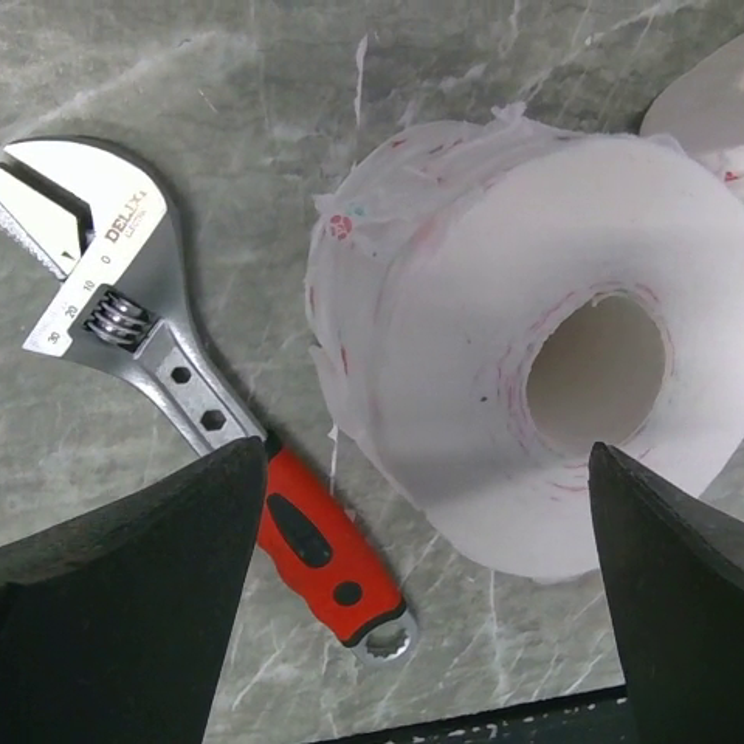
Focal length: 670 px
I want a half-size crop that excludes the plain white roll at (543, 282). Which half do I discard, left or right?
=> right
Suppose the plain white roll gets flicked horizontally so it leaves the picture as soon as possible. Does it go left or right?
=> right
